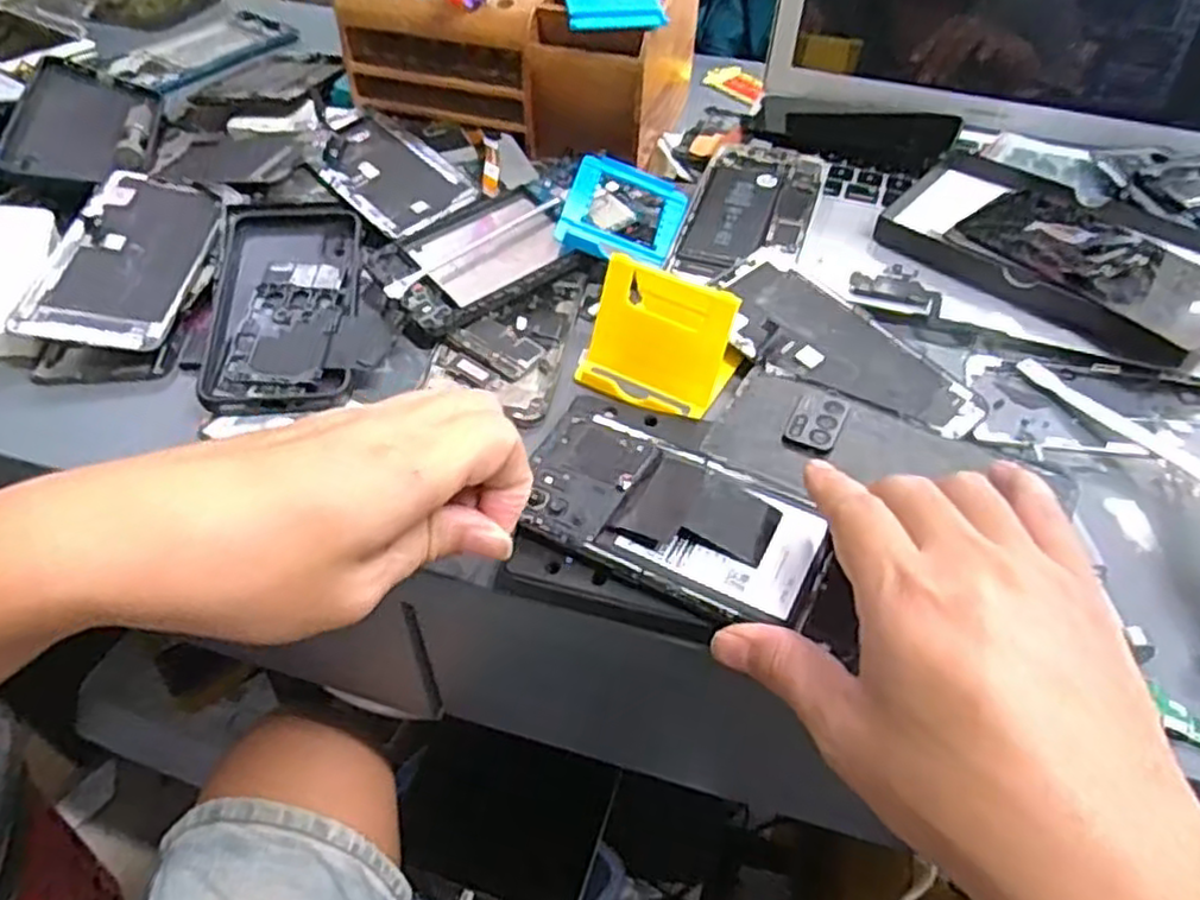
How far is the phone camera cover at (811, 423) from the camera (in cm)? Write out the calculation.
Edges: (830, 394), (806, 451)
Actual span parallel to the image plane ≈ 3.0 cm
Apparent span = √((830 − 806)² + (451 − 394)²) = 62 px
Focal length ≈ 820 px
Distance = focal length × actual span / apparent span = 820 × 3.0 / 62 = 39.7 cm
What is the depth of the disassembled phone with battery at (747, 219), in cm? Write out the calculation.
Edges: (758, 141), (708, 279)
Actual span parallel to the image plane ≈ 9.2 cm
Apparent span = √((758 − 708)² + (279 − 141)²) = 147 px
Distance = focal length × actual span / apparent span = 820 × 9.2 / 147 = 51.3 cm
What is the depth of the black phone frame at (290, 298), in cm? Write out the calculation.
Edges: (279, 208), (279, 409)
Actual span parallel to the image plane ≈ 11.0 cm
Apparent span = 409 − 208 = 201 px
Distance = focal length × actual span / apparent span = 820 × 11.0 / 201 = 44.9 cm
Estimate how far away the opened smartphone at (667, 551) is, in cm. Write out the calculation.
Edges: (532, 459), (857, 622)
Actual span parallel to the image plane ≈ 15.2 cm
Apparent span = √((857 − 532)² + (622 − 459)²) = 364 px
Distance = focal length × actual span / apparent span = 820 × 15.2 / 364 = 34.2 cm
